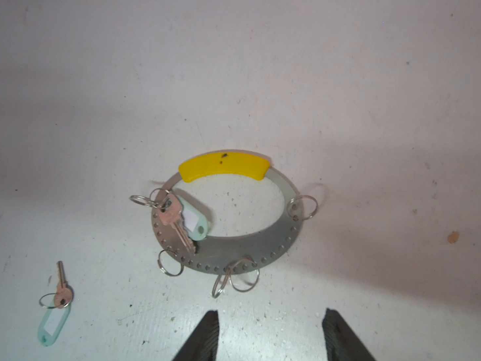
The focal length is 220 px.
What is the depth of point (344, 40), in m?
0.177
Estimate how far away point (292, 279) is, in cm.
16.6
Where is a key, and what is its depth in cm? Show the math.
Location: (172, 218)
Endpoints: (165, 204), (195, 248)
Size in the image = sqrt((195 - 165)^2 + (248 - 204)^2) = 53 px
Physical size: about 4.7 cm
Distance from the camera = focal length * physical size / size in the image = 220 * 4.7 / 53 = 19.5 cm
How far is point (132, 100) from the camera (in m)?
0.224
